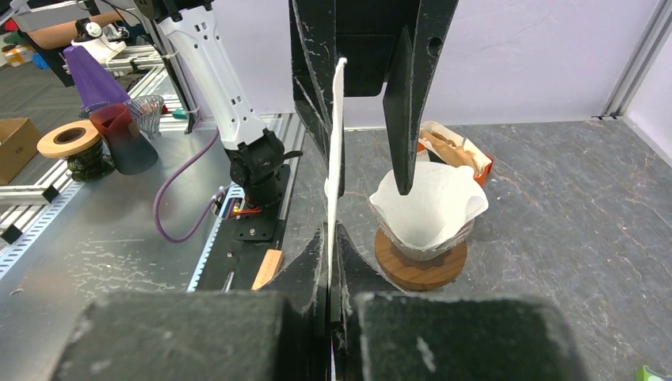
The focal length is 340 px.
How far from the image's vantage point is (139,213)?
2.157ft

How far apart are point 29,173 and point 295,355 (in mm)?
2862

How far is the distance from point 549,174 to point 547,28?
12.11 inches

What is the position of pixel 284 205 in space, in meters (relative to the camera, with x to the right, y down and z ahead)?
(-0.093, 0.025, 0.637)

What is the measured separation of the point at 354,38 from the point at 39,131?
3.248 m

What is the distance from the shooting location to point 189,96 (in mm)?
845

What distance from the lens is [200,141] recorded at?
82.1cm

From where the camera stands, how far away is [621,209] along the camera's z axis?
22.21 inches

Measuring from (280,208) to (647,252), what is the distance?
0.579 metres

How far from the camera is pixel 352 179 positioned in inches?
26.61

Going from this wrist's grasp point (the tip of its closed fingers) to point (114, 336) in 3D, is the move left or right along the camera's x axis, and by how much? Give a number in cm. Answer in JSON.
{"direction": "left", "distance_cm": 1.9}

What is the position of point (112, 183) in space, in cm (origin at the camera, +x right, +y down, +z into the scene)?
(-47.5, -1.7, 73.0)

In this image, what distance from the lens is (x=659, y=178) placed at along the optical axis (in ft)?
1.992

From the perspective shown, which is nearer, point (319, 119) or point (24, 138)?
point (319, 119)

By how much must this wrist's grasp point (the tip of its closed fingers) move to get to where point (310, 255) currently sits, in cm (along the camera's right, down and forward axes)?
(-0.6, 0.2, -4.7)

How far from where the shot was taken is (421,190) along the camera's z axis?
0.369 m

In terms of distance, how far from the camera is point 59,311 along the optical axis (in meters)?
0.515

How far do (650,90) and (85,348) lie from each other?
38.68 inches

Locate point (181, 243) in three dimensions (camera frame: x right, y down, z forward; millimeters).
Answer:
(-267, 90, 595)

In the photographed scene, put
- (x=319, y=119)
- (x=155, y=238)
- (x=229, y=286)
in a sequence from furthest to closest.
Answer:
(x=155, y=238), (x=229, y=286), (x=319, y=119)

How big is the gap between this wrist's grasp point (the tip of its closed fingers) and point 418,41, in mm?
105

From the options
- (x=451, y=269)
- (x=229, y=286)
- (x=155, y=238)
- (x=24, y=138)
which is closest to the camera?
(x=451, y=269)

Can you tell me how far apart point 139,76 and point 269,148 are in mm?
885

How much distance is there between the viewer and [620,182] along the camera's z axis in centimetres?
60.7

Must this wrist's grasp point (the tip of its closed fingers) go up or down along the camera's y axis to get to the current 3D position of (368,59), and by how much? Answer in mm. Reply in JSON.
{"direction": "up", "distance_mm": 97}

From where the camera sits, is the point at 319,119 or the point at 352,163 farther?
the point at 352,163

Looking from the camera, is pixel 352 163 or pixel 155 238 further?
pixel 352 163
